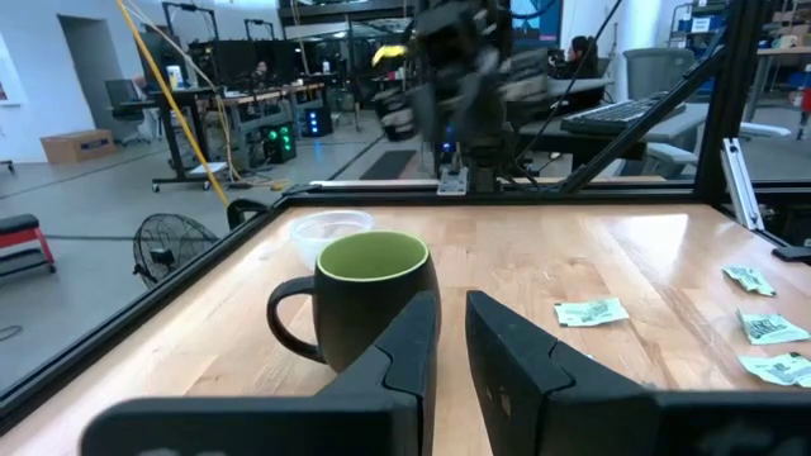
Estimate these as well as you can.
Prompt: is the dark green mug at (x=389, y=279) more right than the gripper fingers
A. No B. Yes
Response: A. No

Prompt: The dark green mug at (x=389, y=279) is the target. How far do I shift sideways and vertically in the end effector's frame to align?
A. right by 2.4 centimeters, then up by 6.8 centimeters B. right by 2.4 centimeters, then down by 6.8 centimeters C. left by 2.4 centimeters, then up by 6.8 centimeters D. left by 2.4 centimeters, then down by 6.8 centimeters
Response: D. left by 2.4 centimeters, then down by 6.8 centimeters

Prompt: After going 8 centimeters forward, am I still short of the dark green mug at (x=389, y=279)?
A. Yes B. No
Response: A. Yes

